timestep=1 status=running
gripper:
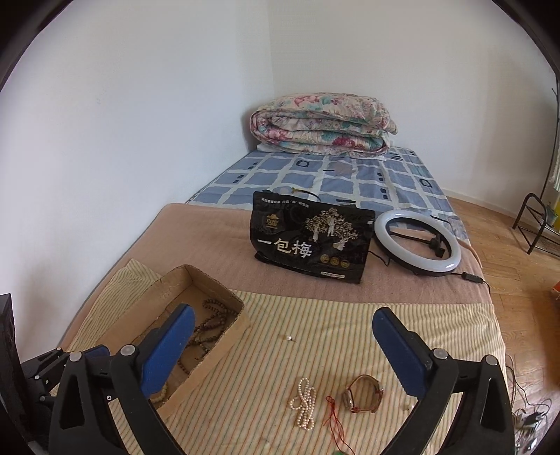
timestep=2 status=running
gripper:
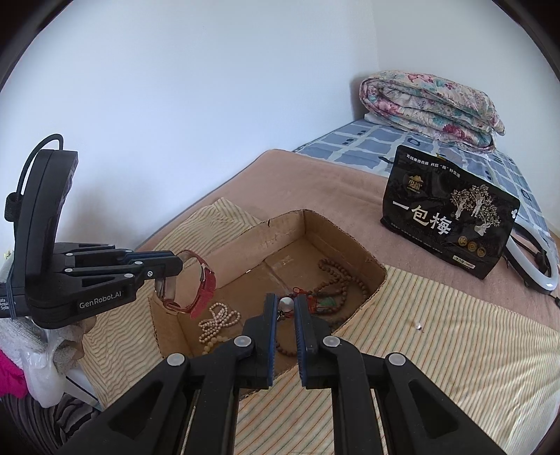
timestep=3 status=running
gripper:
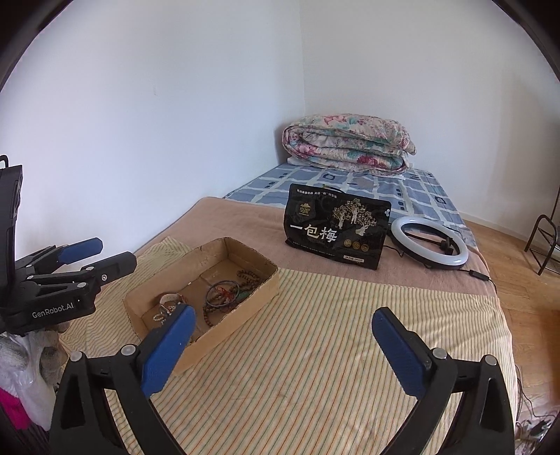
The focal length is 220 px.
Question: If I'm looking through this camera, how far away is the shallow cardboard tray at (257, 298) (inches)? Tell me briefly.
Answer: Approximately 13.6 inches.

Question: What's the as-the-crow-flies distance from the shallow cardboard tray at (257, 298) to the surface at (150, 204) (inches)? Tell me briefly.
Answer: Close to 18.7 inches.

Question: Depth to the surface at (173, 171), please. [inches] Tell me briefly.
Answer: It's roughly 24.2 inches from the lens.

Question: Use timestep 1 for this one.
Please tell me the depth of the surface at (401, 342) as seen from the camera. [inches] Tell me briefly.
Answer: Looks like 2.8 inches.

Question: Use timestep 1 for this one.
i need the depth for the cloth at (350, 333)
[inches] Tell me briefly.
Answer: I'd estimate 12.9 inches.

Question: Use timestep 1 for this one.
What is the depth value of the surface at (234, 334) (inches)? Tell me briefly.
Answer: I'd estimate 12.2 inches.

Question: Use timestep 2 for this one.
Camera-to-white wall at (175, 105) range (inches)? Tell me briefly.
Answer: The white wall at (175, 105) sits about 14.0 inches away.

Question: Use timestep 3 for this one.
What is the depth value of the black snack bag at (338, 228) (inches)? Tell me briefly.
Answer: Around 18.3 inches.

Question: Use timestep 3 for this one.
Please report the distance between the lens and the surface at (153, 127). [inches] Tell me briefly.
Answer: It's roughly 19.2 inches from the lens.

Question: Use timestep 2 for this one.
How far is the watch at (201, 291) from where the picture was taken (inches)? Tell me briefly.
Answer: It's 6.7 inches away.

